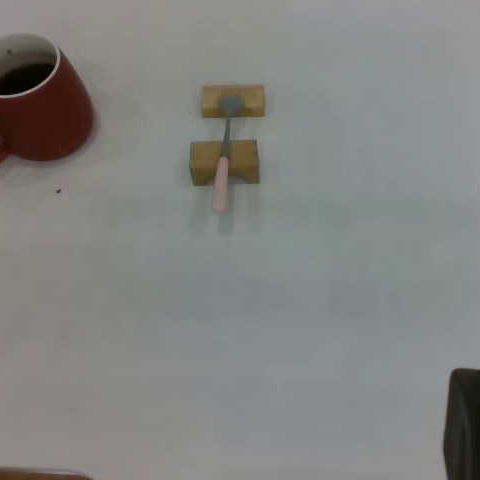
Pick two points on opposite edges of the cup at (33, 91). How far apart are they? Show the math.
Real size ≈ 11.4 cm
Endpoints: (33, 34), (33, 160)
Apparent size = 160 − 34 = 126 px
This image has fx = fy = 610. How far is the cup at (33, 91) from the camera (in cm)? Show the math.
Distance = focal length × real size / apparent size = 610 × 11.4 / 126 = 55.2 cm
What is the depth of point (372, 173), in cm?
58.2
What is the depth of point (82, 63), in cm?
64.7
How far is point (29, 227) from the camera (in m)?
0.551
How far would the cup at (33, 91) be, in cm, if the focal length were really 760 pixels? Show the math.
Distance = focal length × real size / apparent size = 760 × 11.4 / 126 = 68.8 cm
